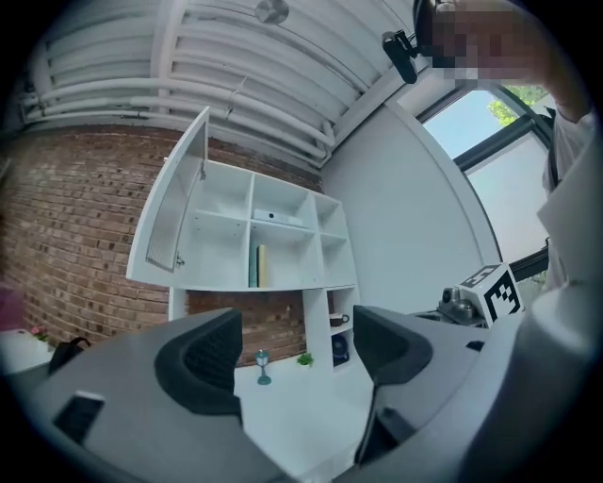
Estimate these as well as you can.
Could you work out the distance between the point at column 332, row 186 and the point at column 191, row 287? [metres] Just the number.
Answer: 1.519
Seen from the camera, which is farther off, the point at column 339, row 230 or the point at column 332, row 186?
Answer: point at column 332, row 186
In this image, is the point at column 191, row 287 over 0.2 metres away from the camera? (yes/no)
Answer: yes
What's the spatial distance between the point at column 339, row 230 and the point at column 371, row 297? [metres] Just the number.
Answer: 0.562
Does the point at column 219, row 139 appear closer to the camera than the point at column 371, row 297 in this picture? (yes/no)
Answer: no
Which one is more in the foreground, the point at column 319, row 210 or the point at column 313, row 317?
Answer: point at column 313, row 317
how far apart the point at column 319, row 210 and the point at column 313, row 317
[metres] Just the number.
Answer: 0.822
